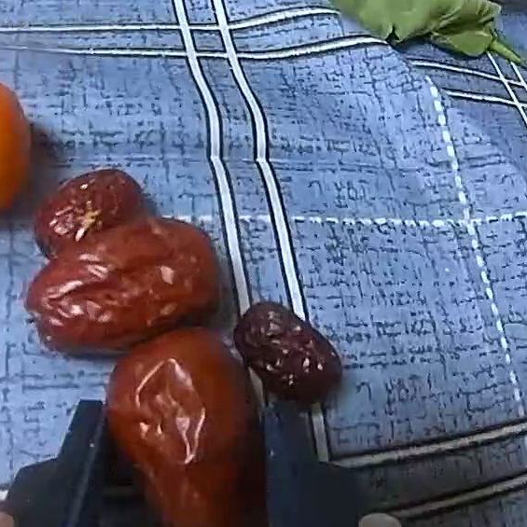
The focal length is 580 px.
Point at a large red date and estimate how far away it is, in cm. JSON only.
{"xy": [179, 402], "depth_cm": 10.3}
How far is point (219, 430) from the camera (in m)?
0.103
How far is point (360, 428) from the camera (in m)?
0.134
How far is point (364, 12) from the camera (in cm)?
19.8
